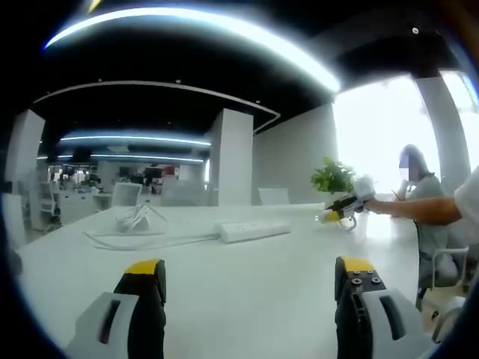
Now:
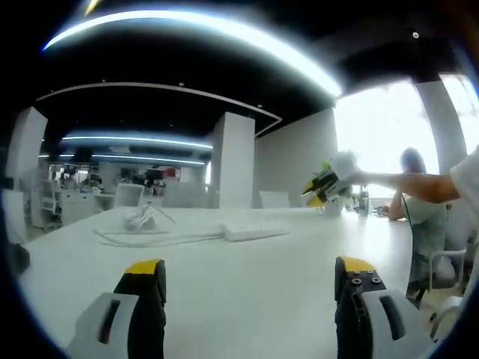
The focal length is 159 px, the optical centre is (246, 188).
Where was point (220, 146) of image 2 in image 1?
[218, 143]
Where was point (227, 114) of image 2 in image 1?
[225, 110]
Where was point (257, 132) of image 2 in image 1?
[255, 129]
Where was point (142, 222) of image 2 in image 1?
[135, 223]
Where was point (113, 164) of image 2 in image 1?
[111, 164]
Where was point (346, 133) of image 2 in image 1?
[346, 129]
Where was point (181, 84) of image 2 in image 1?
[178, 81]
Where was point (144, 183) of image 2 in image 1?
[143, 182]
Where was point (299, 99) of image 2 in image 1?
[297, 95]
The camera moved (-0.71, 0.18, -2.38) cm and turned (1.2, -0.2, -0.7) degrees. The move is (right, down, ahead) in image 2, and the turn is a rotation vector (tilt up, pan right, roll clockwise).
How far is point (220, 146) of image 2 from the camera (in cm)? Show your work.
In image 1: (218, 143)
Lens distortion: small
With the camera's turn undone = (218, 143) rotated by (-1.2, 0.2, 0.7) degrees = (219, 146)
Shift in x = 219 - 220 = -1 px, too small to triangulate
Depth ≈ 317.8 cm
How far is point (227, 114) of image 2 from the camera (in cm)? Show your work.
In image 1: (225, 110)
Lens distortion: too large to triangulate
Depth ≈ 308.2 cm
